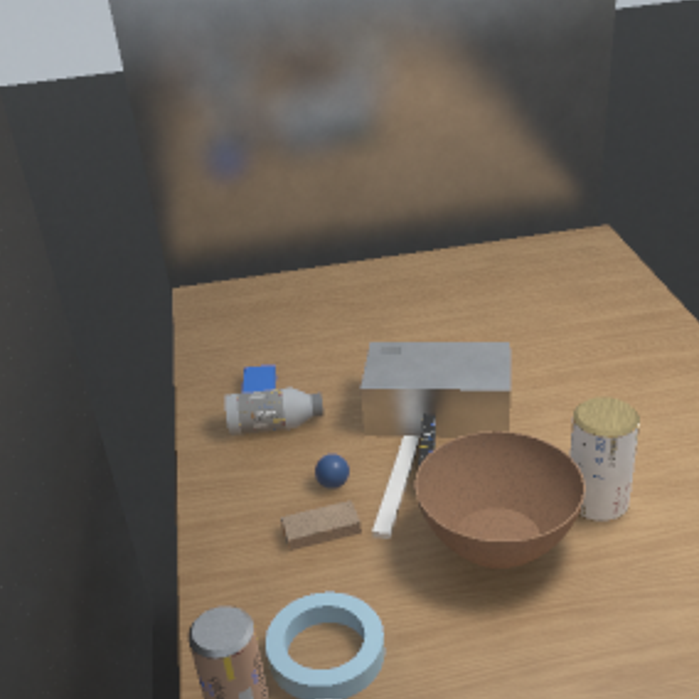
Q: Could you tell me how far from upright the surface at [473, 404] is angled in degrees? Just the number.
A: 0
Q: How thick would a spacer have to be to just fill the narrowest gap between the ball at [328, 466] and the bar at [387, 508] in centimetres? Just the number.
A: 4.6
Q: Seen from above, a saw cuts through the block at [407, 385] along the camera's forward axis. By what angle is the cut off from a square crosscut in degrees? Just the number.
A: 7
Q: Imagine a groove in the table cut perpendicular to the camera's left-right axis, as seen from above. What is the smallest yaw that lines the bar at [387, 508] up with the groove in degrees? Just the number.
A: 17
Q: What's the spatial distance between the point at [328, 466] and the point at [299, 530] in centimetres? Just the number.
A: 8.9
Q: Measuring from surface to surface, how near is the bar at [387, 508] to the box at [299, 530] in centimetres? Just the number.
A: 1.3
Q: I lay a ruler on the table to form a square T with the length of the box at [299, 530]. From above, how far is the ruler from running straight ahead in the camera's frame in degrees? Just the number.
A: 15
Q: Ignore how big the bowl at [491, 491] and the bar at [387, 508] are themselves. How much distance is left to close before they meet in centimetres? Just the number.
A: 5.1
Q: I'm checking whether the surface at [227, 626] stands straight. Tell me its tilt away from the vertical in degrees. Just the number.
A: 90
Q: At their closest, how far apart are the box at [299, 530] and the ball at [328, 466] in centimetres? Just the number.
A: 3.2
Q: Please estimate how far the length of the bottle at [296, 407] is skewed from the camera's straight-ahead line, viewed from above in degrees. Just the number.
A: 88
